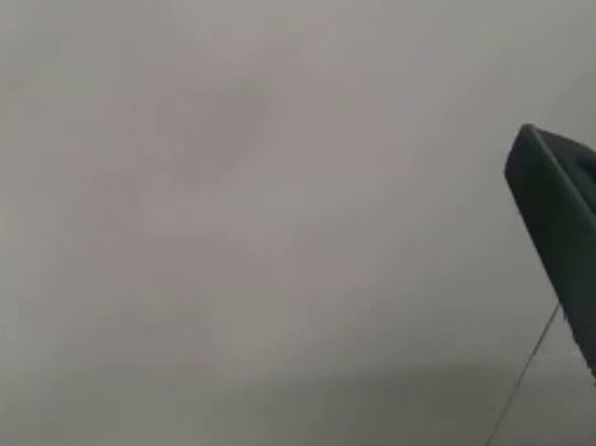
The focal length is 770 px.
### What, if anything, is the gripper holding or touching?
The gripper does not appear to be holding anything in the visible part of the photograph.

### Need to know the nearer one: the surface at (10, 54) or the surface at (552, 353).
surface at (10, 54)

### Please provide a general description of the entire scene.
The photograph is filled mostly by a plain, blurry, pale grey surface with faint shading. A dark, angular piece enters from the right edge, and a thin dark line runs diagonally from it towards the bottom of the frame. No other distinct objects are visible.

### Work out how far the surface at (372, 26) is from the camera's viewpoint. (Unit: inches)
11.2

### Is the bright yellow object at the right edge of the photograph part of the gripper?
The object at the right edge is dark grey or black rather than yellow, and it is probably part of the gripper.

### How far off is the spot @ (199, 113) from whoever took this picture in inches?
11.6

